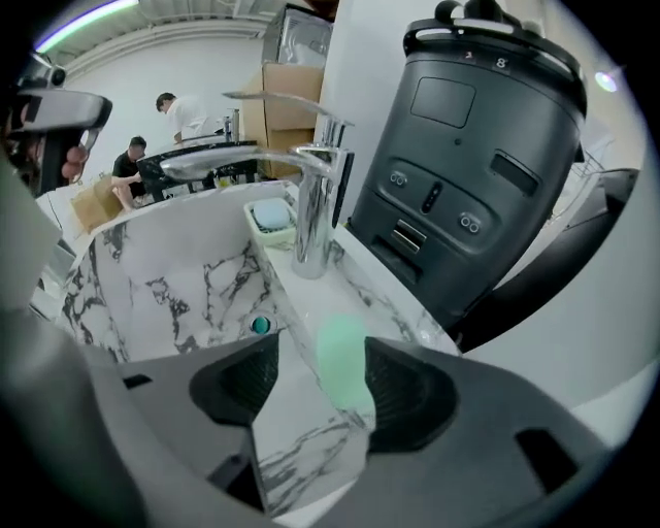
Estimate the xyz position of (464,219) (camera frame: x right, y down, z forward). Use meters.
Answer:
(0.343, -0.107, 0.294)

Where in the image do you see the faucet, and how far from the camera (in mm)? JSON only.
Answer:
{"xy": [315, 205], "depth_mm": 137}

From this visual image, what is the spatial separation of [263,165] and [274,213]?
52.8cm

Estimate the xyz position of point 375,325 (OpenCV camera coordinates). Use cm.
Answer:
(6.0, 7.1, 16.5)

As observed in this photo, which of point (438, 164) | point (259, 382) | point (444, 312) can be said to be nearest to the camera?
point (259, 382)

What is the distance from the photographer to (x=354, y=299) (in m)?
0.187

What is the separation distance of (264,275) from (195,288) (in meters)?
0.161

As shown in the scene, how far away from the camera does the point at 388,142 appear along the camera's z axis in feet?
1.282

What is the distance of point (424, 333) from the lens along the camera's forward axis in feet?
0.435

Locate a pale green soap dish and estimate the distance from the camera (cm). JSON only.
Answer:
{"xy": [269, 218], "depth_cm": 24.9}

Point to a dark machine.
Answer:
(474,156)

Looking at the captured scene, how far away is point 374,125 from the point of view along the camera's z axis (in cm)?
51.7

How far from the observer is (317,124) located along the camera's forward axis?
0.487 metres

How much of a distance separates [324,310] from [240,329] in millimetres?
186

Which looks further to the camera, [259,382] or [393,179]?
[393,179]

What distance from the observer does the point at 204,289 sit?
286 millimetres

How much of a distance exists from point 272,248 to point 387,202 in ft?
1.318

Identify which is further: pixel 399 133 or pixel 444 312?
pixel 444 312

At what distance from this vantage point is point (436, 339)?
128 millimetres

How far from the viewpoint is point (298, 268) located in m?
0.196
